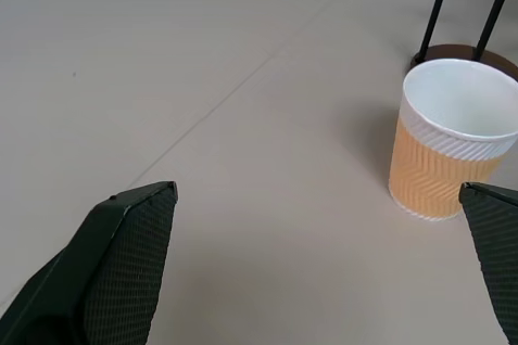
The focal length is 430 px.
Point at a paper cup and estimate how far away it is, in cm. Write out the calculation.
Pixel: (465, 112)
Opposite edges: (393, 198), (492, 67)
Apparent size = √((492 - 393)² + (198 - 67)²) = 164 px
Actual size ≈ 10.3 cm
Depth = focal length · actual size / apparent size = 430 · 10.3 / 164 = 27.0 cm
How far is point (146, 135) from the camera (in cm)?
34.5
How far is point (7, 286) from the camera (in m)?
0.26
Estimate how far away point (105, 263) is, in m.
0.07
